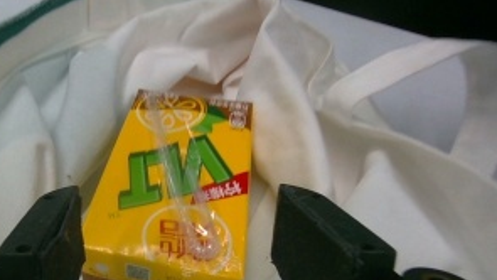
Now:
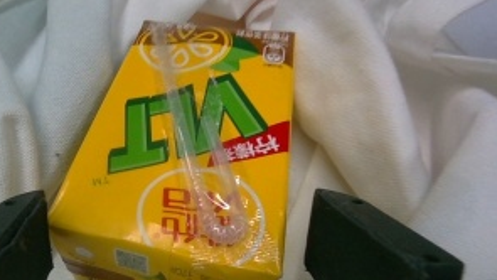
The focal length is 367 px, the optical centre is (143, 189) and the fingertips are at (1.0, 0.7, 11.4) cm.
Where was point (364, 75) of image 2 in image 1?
[299, 135]
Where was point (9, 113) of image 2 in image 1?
[41, 142]
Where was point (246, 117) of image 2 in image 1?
[218, 168]
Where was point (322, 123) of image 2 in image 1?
[270, 168]
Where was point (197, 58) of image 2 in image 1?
[181, 121]
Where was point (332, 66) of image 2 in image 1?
[279, 127]
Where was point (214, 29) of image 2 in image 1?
[193, 98]
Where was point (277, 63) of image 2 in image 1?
[239, 127]
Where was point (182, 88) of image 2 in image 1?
[170, 145]
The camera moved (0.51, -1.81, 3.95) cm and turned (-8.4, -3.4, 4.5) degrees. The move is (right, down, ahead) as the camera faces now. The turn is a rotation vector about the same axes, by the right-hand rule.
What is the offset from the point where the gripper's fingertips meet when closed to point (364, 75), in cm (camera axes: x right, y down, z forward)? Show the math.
Same point in image 1: (299, 135)
Lens distortion: small
Without the rotation = (299, 135) rotated by (8.4, 3.4, -4.5) degrees = (324, 62)
Disparity in x = 324 - 364 = -40 px
Pixels from centre = 324 - 143 = 181 px
Depth = (focal length · move right - pixels from centre · move ahead) / disparity = (367 · 0.51 - 181 · 3.95) / (-40) = (187.17 - 714.95) / (-40) = -527.78 / (-40) = 13.2 cm
Right of the camera = (x - centre x) · depth / focal length = (364 - 143) · 13.2 / 367 = 7.9 cm
Down from the camera = (y - centre y) · depth / focal length = (75 - 189) · 13.2 / 367 = -4.1 cm
Offset = (right, down, depth) - fingertips = (7.9, -4.1, 13.2) - (1.0, 0.7, 11.4) = (6.9, -4.8, 1.8) cm
If I closed now, would that point be between the fingertips? no
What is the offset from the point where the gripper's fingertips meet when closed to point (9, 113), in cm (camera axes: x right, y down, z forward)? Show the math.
Same point in image 1: (41, 142)
Lens distortion: small
Without the rotation = (41, 142) rotated by (8.4, 3.4, -4.5) degrees = (56, 95)
Disparity in x = 56 - 9 = 47 px
Pixels from centre = 56 - 143 = -87 px
Depth = (focal length · move right - pixels from centre · move ahead) / disparity = (367 · 0.51 - (-87) · 3.95) / 47 = (187.17 - (-343.65)) / 47 = 530.82 / 47 = 11.3 cm
Right of the camera = (x - centre x) · depth / focal length = (9 - 143) · 11.3 / 367 = -4.1 cm
Down from the camera = (y - centre y) · depth / focal length = (113 - 189) · 11.3 / 367 = -2.3 cm
Offset = (right, down, depth) - fingertips = (-4.1, -2.3, 11.3) - (1.0, 0.7, 11.4) = (-5.1, -3.0, -0.1) cm
If I closed now, would that point be between the fingertips? no
